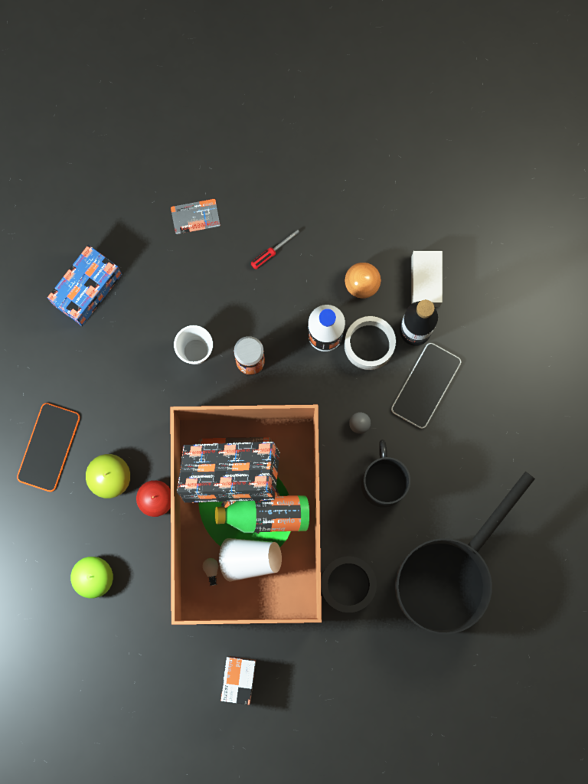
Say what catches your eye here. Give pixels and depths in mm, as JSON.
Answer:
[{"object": "can", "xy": [249, 355], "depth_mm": 2916}, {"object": "pot", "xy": [451, 576], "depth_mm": 2995}]

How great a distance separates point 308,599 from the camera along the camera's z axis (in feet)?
9.81

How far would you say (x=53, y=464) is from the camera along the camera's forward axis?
301.6cm

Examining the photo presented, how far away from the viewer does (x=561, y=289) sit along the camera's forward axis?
306.9 centimetres

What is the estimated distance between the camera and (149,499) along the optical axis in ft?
9.70

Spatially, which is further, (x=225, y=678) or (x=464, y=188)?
(x=464, y=188)

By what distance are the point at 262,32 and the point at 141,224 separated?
442 millimetres

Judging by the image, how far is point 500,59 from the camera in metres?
3.13

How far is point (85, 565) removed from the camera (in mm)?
2937

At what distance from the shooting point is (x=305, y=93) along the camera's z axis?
122.72 inches

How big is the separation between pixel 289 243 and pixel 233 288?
136 millimetres

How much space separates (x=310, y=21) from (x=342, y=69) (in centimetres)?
11.3

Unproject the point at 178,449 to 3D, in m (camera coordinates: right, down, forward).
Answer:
(-0.212, 0.105, 2.988)

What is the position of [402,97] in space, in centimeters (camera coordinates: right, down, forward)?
(20.8, -56.4, 311.6)

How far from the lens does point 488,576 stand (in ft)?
9.58

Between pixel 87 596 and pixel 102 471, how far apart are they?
0.751ft
